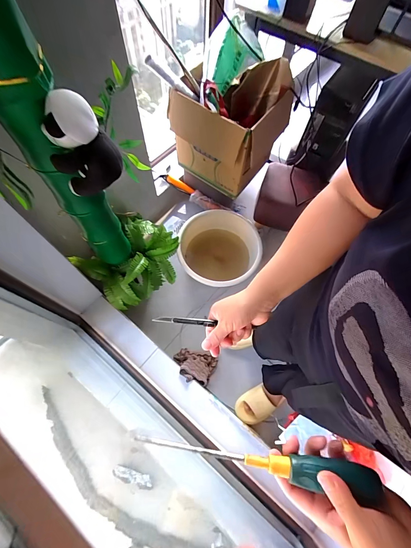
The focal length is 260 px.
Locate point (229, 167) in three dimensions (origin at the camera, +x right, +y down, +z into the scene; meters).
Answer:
(0.090, -0.401, 0.983)

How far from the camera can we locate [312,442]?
11.29 inches

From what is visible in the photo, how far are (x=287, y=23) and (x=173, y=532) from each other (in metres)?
1.764

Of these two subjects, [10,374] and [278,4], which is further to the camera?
[10,374]

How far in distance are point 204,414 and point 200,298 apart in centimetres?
46.9

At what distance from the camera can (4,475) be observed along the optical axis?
14.8 cm

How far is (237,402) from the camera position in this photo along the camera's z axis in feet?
3.384

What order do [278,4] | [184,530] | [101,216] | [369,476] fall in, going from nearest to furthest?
[369,476]
[101,216]
[278,4]
[184,530]

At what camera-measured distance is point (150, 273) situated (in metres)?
1.024

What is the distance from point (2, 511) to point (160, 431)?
83.4cm

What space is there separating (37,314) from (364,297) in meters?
0.815

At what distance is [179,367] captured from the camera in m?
0.948

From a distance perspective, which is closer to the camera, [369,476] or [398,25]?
[369,476]

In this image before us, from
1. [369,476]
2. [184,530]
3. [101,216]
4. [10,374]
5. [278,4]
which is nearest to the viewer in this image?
[369,476]

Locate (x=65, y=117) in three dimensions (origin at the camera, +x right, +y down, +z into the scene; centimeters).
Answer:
(-23.4, -26.2, 43.7)

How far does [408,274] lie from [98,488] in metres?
1.244

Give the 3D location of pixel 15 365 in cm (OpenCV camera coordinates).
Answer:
(-82.2, 39.7, 113.1)

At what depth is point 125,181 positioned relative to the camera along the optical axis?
113.9 centimetres

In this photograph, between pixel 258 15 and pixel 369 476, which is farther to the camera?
pixel 258 15

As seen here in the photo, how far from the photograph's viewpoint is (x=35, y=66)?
1.361ft

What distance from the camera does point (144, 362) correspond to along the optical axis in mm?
948

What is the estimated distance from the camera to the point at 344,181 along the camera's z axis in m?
0.318

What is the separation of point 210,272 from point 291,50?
3.571ft
